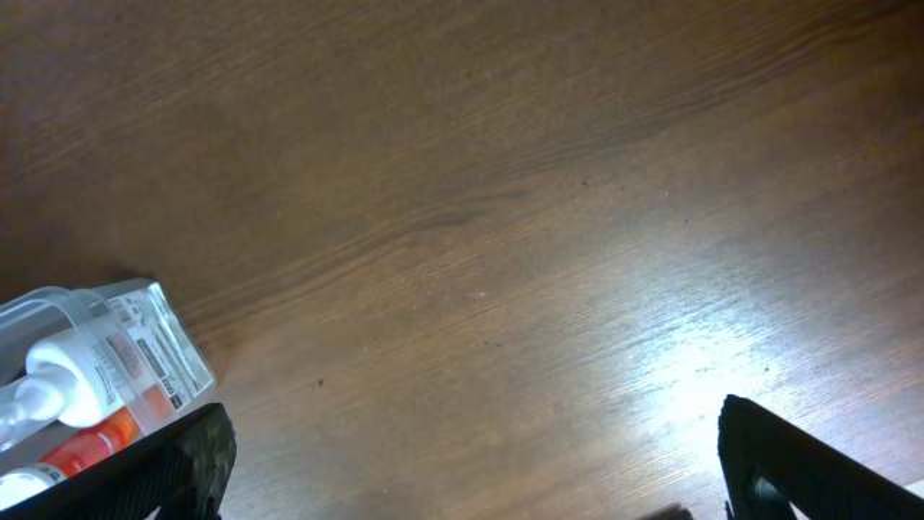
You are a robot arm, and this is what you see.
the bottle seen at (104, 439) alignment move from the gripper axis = left: 0.233 m, down: 0.164 m
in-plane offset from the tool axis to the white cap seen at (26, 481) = left: 0.239 m, down: 0.148 m
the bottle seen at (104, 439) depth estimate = 0.305 m
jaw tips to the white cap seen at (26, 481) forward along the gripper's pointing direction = 0.109 m
